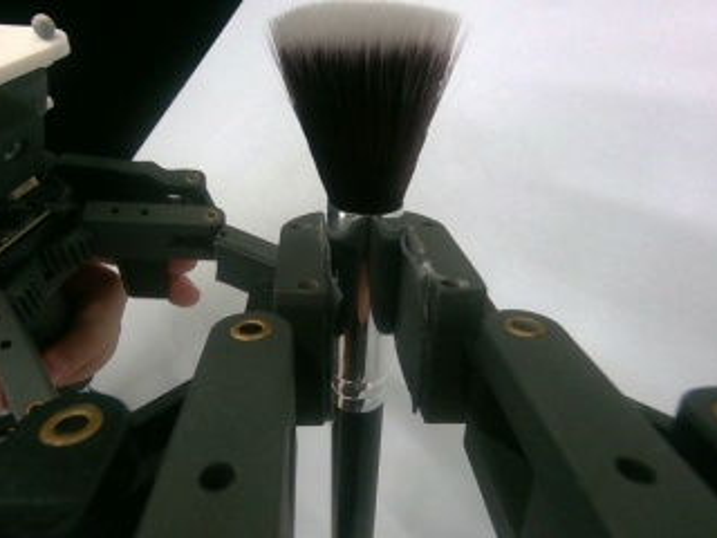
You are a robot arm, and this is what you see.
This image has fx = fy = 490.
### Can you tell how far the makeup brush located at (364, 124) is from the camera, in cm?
8.6

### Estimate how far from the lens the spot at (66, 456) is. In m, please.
0.054

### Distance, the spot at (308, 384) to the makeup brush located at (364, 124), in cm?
4.7

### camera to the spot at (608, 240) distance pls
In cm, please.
17.2

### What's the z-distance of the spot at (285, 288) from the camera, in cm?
8.0

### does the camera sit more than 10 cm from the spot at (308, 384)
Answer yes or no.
No.

